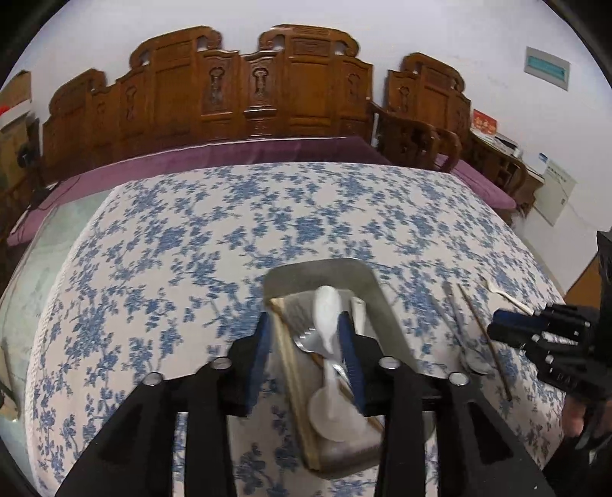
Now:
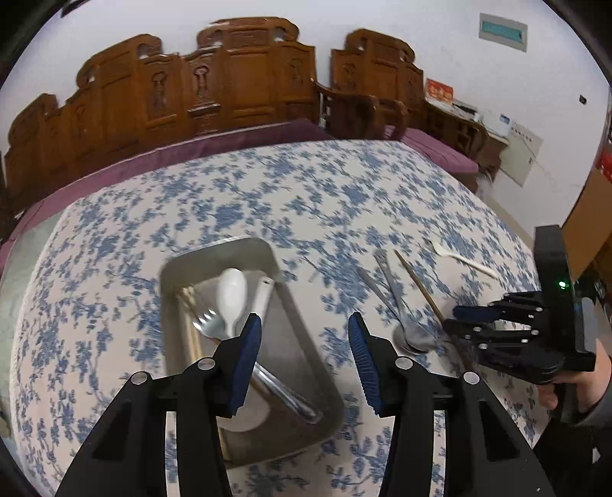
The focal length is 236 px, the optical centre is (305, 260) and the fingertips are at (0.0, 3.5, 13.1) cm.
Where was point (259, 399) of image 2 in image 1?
[355, 412]
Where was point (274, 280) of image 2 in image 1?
[365, 301]
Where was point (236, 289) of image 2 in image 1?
[329, 306]
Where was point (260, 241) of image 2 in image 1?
[360, 263]
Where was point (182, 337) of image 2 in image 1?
[274, 348]
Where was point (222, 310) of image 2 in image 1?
[318, 326]
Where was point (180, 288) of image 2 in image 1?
[270, 298]
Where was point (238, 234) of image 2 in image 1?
[323, 250]
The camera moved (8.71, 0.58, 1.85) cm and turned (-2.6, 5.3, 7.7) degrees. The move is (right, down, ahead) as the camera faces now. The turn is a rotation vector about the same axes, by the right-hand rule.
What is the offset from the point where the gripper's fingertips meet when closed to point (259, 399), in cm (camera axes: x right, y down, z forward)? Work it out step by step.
Match in image 1: (355, 412)
Lens distortion: too large to triangulate
Depth by eye ~ 17.5 cm
Right of the camera ~ -4.0 cm
Down from the camera ~ 12.1 cm
Offset = (right, down, depth) - fingertips = (-4.0, 12.1, 17.5) - (0.0, 3.5, 13.1) = (-4.0, 8.6, 4.4) cm
Between the fingers? no
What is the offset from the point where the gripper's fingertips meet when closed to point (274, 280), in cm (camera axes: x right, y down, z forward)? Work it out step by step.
Match in image 1: (365, 301)
Lens distortion: small
Without the rotation = (365, 301) rotated by (2.6, -5.3, -7.7) degrees = (346, 283)
Shift in x = 346 - 274 = 72 px
Pixels from centre = 346 - 305 = 41 px
Depth = (focal length * move right - pixels from centre * move ahead) / shift = (236 * 8.71 - 41 * 1.85) / 72 = (2055.56 - 75.85) / 72 = 1979.71 / 72 = 27.5 cm
Right of the camera = (x - centre x) * depth / focal length = (274 - 305) * 27.5 / 236 = -3.6 cm
Down from the camera = (y - centre y) * depth / focal length = (280 - 260) * 27.5 / 236 = 2.3 cm
Offset = (right, down, depth) - fingertips = (-3.6, 2.3, 27.5) - (0.0, 3.5, 13.1) = (-3.6, -1.2, 14.4) cm
Between the fingers? no
